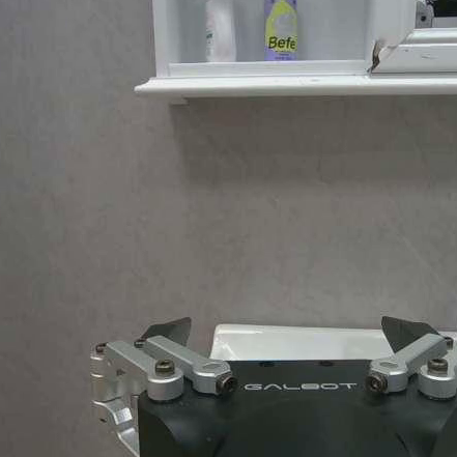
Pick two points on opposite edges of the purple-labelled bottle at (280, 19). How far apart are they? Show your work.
True size ≈ 4.0 cm
Opposite edges: (265, 19), (296, 19)
Apparent size = 296 - 265 = 31 px
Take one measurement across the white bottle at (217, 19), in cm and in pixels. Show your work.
True size ≈ 3.6 cm
Opposite edges: (206, 20), (233, 19)
Apparent size = √((233 - 206)² + (20 - 19)²) = 27 px
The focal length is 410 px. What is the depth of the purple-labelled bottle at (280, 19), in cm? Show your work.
Depth = focal length × true size / apparent size = 410 × 4.0 / 31 = 52.9 cm
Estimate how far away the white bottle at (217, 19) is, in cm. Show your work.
Depth = focal length × true size / apparent size = 410 × 3.6 / 27 = 54.7 cm
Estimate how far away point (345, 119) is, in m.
0.612
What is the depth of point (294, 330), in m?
0.674
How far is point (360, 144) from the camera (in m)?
0.618
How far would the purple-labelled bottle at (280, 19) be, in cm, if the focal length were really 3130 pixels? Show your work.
Depth = focal length × true size / apparent size = 3130 × 4.0 / 31 = 403.9 cm
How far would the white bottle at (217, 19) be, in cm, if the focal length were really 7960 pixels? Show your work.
Depth = focal length × true size / apparent size = 7960 × 3.6 / 27 = 1061.3 cm
